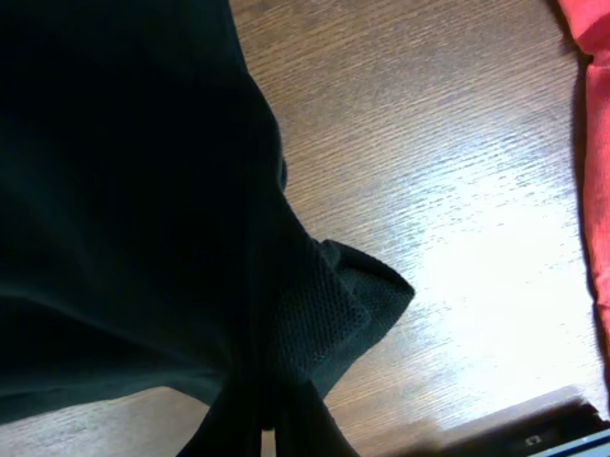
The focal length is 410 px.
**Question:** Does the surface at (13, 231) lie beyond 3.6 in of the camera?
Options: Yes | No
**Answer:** Yes

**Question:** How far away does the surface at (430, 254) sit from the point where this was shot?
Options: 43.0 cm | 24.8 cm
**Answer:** 24.8 cm

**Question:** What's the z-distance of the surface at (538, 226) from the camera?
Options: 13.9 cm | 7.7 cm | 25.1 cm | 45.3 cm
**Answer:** 25.1 cm

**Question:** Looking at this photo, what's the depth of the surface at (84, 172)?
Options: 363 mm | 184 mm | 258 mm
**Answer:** 184 mm

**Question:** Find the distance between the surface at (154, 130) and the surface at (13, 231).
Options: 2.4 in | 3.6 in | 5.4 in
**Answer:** 3.6 in

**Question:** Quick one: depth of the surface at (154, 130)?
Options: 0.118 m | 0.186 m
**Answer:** 0.186 m

